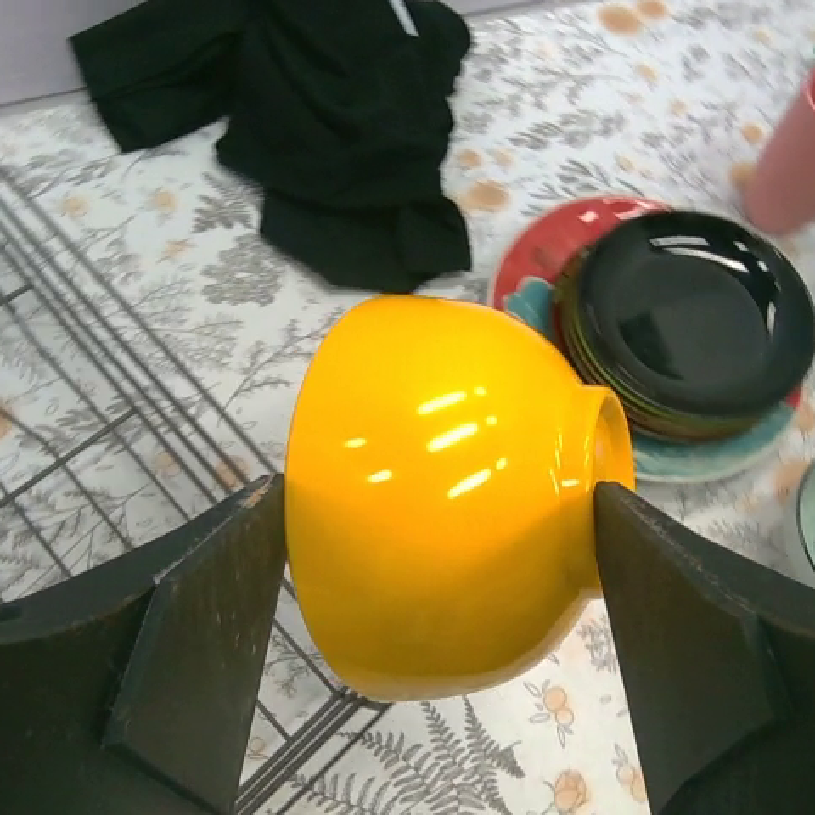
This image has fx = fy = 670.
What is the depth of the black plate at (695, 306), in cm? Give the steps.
True span ≈ 14.6 cm
Edge pixels: (586, 258), (807, 368)
Span in the image = sqrt((807 - 586)^2 + (368 - 258)^2) = 247 px
Distance = focal length * true span / span in the image = 670 * 14.6 / 247 = 39.6 cm
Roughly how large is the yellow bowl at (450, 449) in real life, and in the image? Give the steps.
True span ≈ 8.9 cm
Edge pixels: (459, 303), (459, 691)
Span in the image = 691 - 303 = 388 px
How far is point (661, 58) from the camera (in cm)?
58.5
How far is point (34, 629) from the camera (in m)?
0.065
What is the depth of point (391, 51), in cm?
47.0
